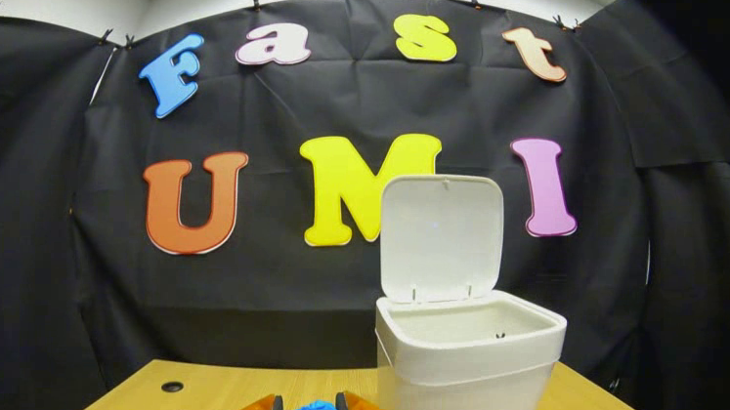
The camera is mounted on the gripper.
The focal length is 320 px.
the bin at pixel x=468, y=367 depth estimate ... 23 cm
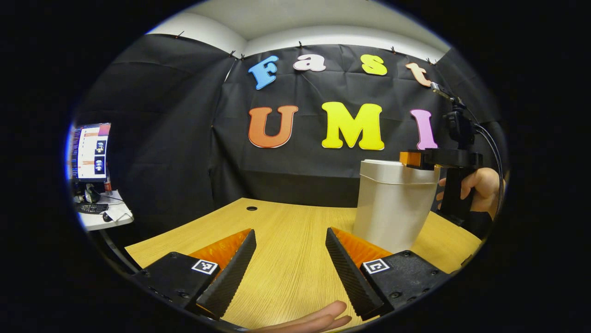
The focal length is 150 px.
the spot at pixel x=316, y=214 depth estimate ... 58 cm
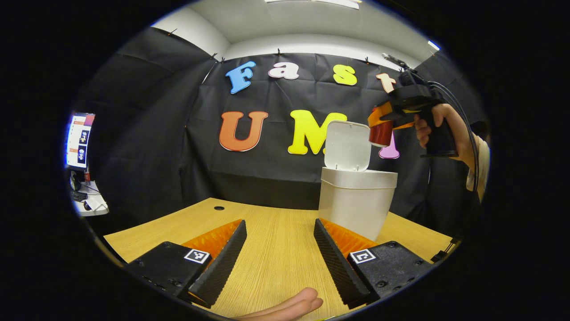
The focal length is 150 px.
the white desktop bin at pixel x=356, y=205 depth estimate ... 29 cm
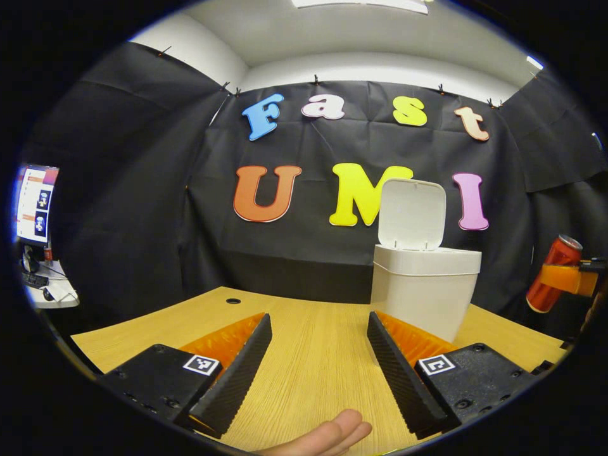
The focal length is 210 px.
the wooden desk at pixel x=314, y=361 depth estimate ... 35 cm
